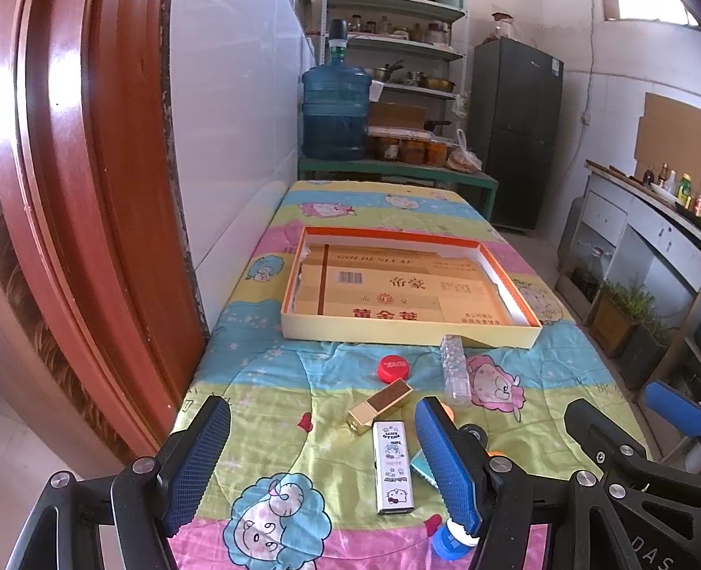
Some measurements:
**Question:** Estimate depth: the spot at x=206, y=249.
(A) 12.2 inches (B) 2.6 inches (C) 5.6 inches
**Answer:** A

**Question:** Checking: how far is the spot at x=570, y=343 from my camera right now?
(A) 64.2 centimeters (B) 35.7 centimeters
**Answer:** B

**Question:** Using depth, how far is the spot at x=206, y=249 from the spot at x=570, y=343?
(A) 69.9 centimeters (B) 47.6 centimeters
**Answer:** B

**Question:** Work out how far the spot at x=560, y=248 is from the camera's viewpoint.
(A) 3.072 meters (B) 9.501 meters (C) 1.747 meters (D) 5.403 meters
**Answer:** C

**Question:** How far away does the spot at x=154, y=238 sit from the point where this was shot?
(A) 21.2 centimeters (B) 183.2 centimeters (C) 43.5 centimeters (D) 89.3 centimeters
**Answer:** A

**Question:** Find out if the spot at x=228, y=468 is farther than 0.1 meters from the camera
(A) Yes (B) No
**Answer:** A

